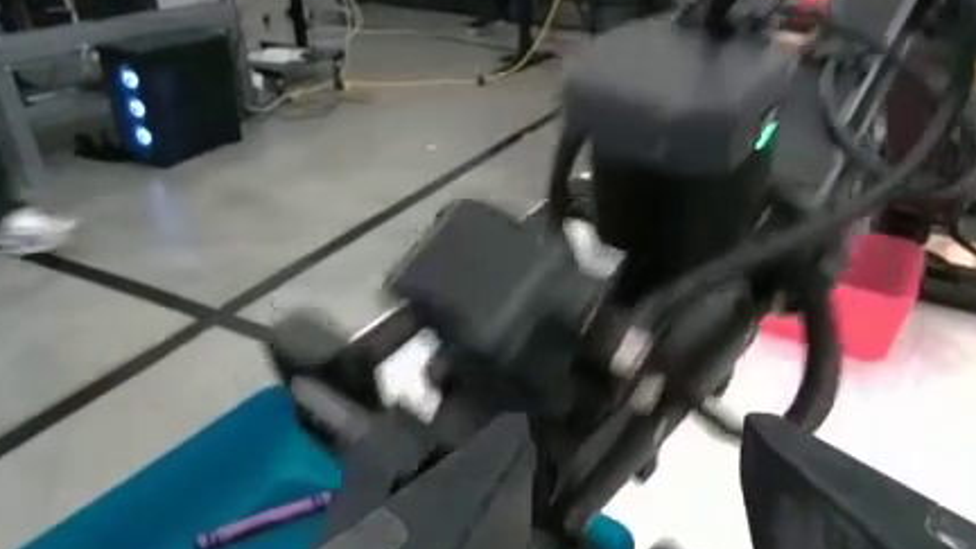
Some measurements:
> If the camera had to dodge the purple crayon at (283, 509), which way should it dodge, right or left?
Right
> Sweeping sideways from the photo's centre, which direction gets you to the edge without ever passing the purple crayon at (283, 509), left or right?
Right
